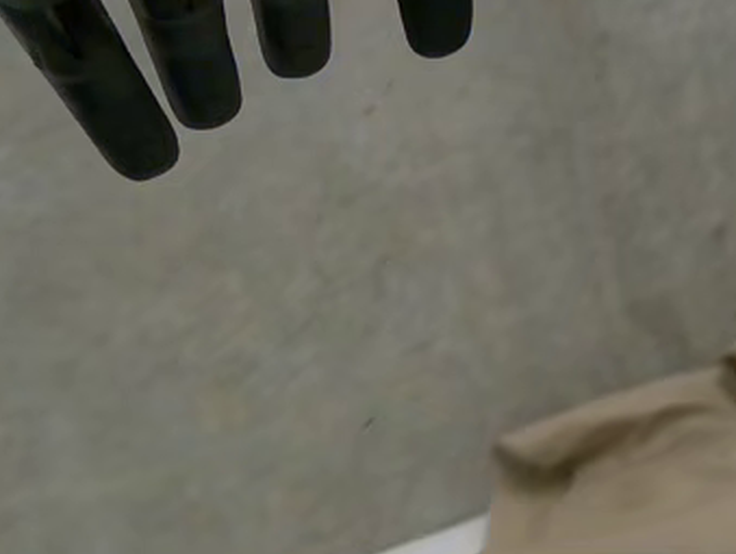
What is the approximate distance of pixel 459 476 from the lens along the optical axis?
0.649 meters

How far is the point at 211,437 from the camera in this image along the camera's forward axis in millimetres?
634

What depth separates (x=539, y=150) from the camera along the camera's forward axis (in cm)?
64.5

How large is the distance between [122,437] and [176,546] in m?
0.091

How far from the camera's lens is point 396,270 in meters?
0.641

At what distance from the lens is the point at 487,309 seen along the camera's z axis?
2.125ft

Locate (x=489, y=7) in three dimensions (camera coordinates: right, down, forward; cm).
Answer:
(9.0, -19.5, 64.0)

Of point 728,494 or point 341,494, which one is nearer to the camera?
point 728,494

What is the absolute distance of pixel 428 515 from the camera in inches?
25.44

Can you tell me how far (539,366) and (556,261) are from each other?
3.22 inches

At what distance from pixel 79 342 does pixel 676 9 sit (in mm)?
504

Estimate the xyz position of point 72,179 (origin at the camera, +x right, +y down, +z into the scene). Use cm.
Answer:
(-20.2, -6.6, 62.4)

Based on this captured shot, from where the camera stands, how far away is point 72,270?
627 millimetres

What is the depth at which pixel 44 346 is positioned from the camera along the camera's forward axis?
628 mm

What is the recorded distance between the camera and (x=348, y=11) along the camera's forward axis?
0.632 meters

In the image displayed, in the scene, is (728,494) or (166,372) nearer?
(728,494)

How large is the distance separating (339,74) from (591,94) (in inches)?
7.41

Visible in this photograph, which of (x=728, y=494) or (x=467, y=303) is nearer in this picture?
(x=728, y=494)

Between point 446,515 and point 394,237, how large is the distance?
0.218 metres

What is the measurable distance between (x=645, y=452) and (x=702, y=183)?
0.221 m

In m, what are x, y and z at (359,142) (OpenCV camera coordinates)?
(-0.005, -0.096, 0.635)
